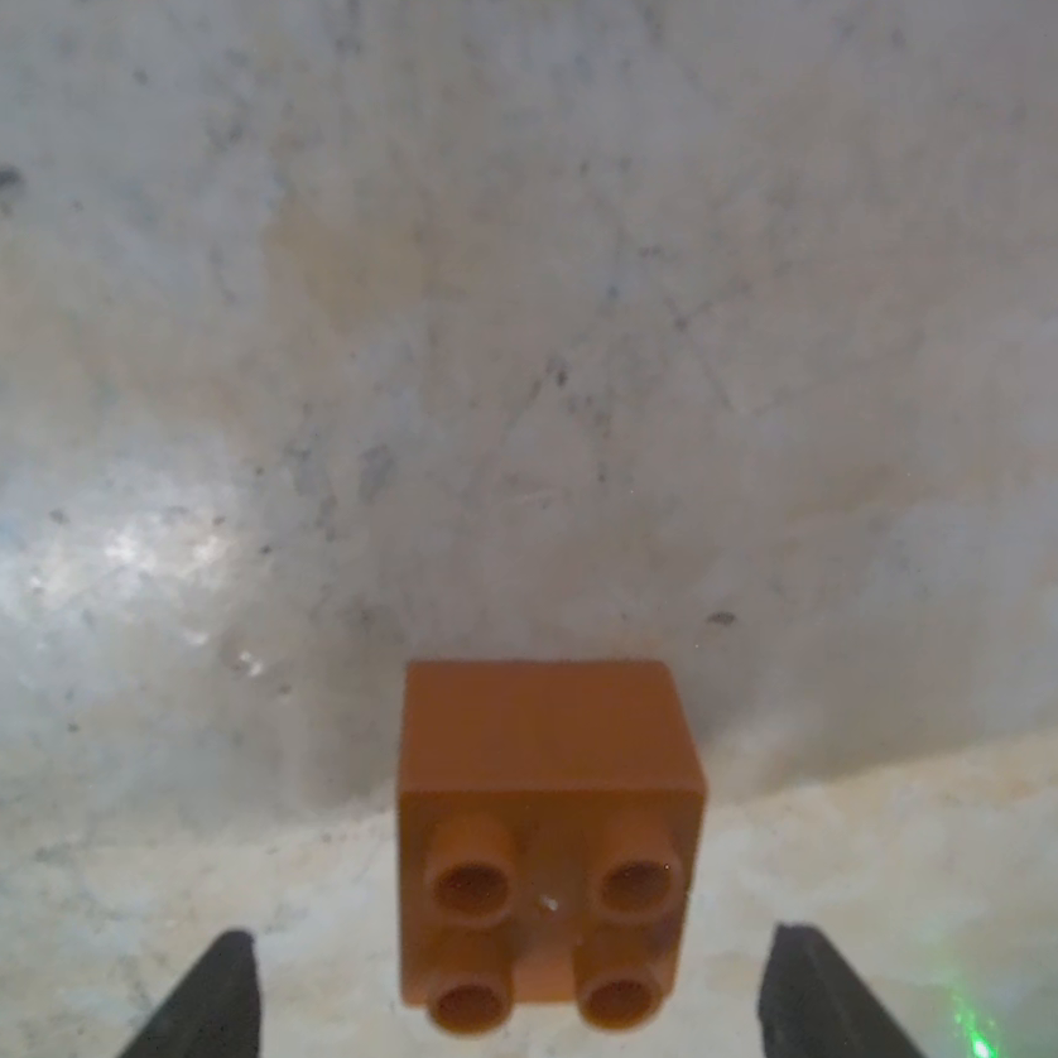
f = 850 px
What would you say the width of the orange-brown brick at column 549, row 841 is?
Answer:
A gripper closing on the orange-brown brick at column 549, row 841 needs an opening of about 31 mm.
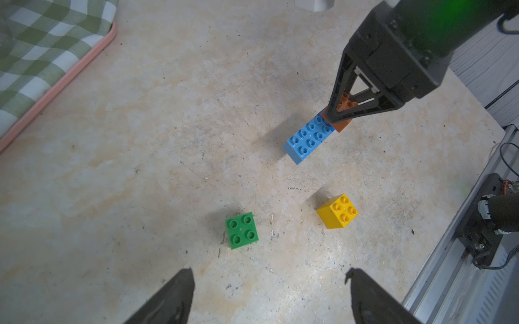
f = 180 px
What would you say the width of the loose green brick at column 242, row 229 is?
Answer:
A gripper closing on the loose green brick at column 242, row 229 needs an opening of about 31 mm.
